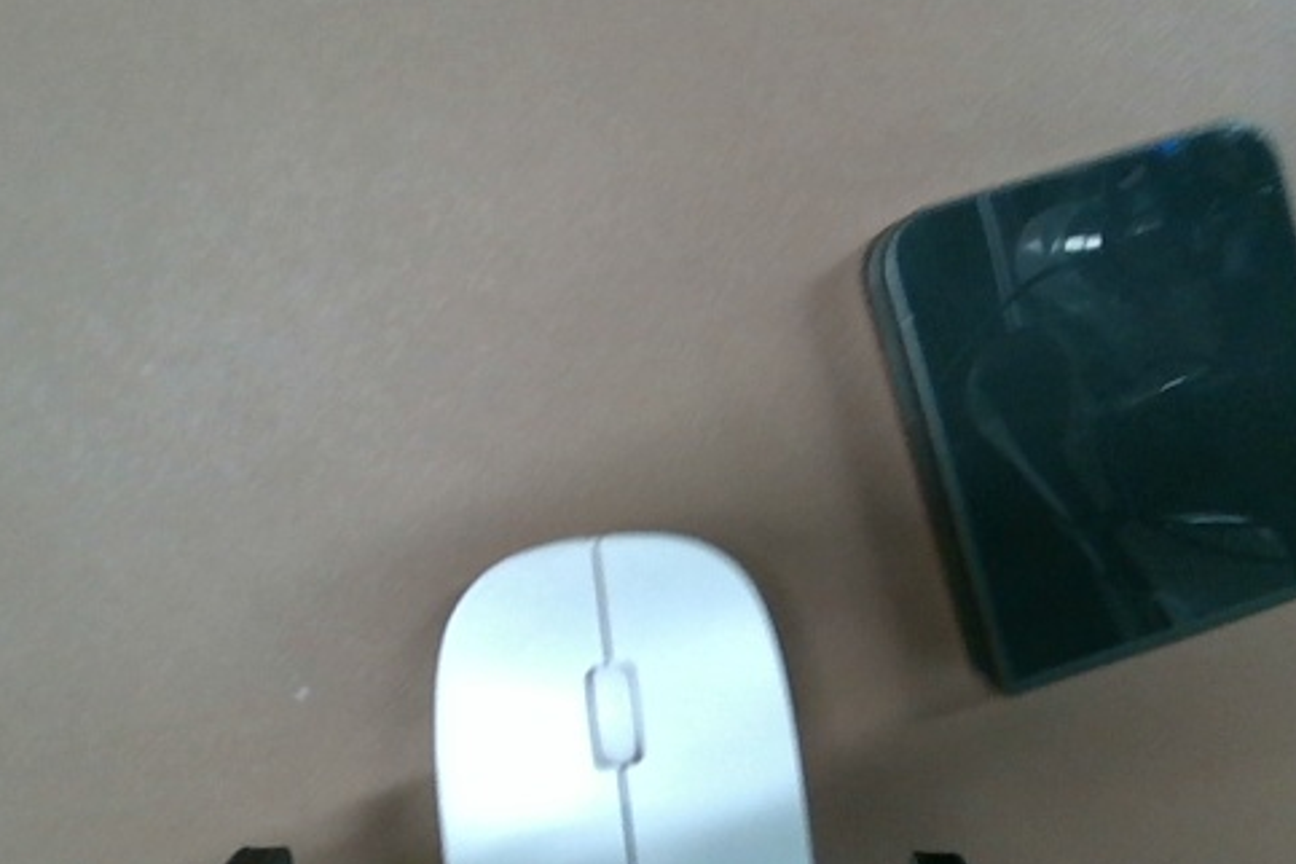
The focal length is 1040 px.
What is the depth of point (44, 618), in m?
0.173
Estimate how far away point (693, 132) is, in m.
0.180
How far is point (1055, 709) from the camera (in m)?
0.191
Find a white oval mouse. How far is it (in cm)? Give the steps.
Location: (615, 733)
Endpoints: (446, 852), (807, 815)
Size in the image = √((807 − 446)² + (852 − 815)²) = 363 px
True size ≈ 5.7 cm
Distance = focal length × true size ÷ size in the image = 1040 × 5.7 ÷ 363 = 16.3 cm
